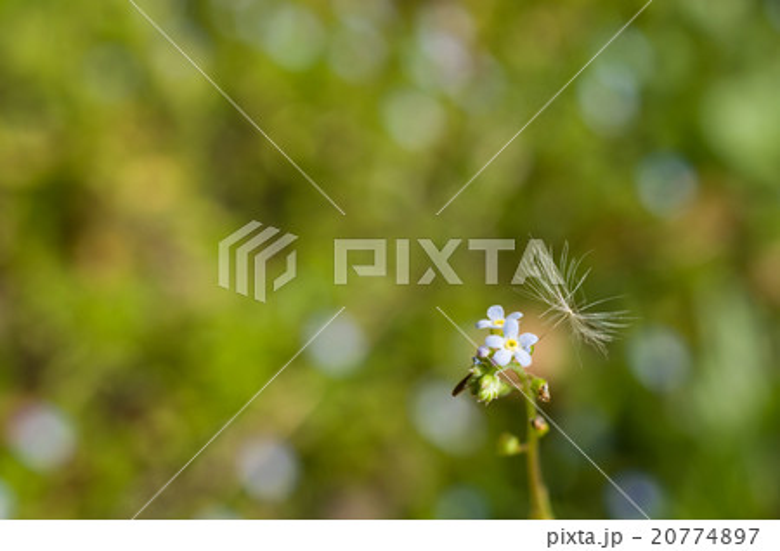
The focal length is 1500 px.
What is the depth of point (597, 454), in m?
0.19
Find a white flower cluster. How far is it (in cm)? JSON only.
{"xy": [505, 338], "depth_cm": 11.1}
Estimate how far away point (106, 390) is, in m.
0.20
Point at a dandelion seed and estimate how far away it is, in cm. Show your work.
Position in the image: (574, 302)
Endpoints: (534, 259), (611, 342)
Span in pixels = √((611 - 534)² + (342 - 259)²) = 113 px
Real span ≈ 1.0 cm
Distance from the camera = focal length × real span / span in pixels = 1500 × 1.0 / 113 = 13.3 cm
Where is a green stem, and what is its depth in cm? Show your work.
Position in the image: (534, 465)
Endpoints: (527, 383), (543, 518)
Span in pixels = √((543 - 527)² + (518 - 383)²) = 136 px
Real span ≈ 1.0 cm
Distance from the camera = focal length × real span / span in pixels = 1500 × 1.0 / 136 = 11.0 cm
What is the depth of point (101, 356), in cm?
19.9
